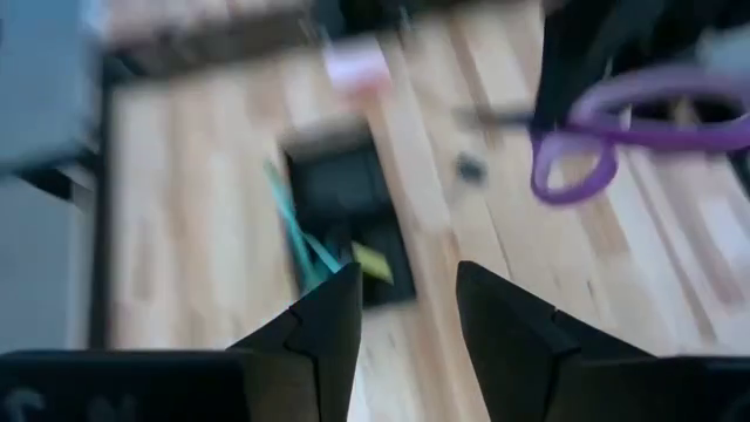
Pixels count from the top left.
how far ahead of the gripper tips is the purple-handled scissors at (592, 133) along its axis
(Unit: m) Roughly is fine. Estimated 0.09 m.
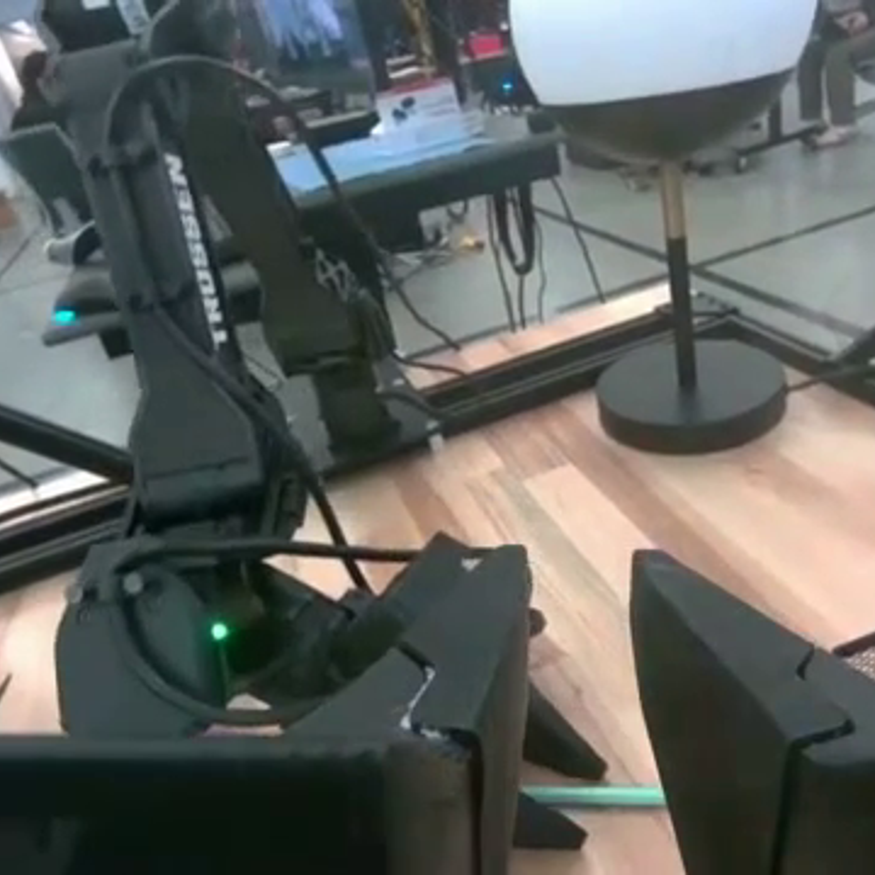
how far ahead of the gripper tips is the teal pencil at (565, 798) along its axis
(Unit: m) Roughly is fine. Estimated 0.19 m.
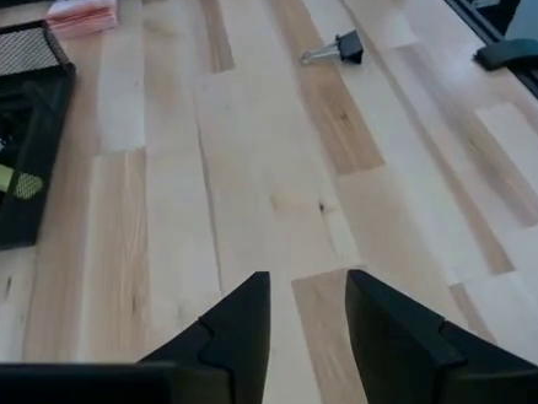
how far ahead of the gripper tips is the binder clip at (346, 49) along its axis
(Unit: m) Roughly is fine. Estimated 0.30 m.
